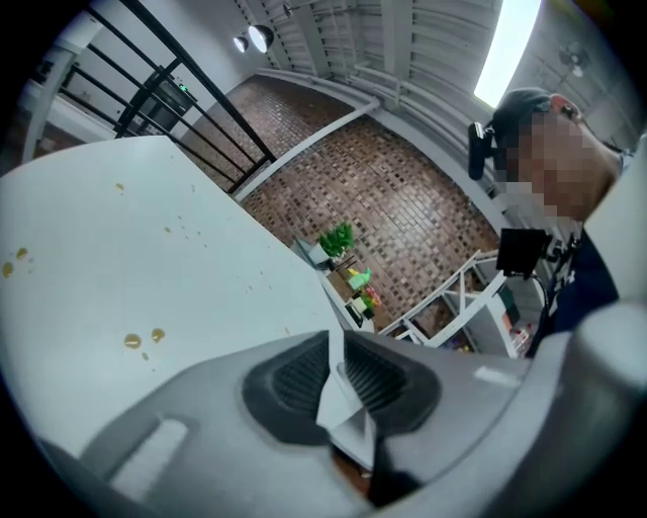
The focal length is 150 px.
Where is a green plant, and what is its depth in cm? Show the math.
Position in the image: (338, 241)
Endpoints: (323, 250), (352, 231)
Size in pixels = √((352 − 323)² + (250 − 231)²) = 35 px
Physical size ≈ 18.1 cm
Depth = focal length × physical size ÷ size in pixels = 150 × 18.1 ÷ 35 = 77.6 cm
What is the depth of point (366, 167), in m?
1.516
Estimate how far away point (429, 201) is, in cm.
133.1
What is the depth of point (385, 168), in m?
1.470
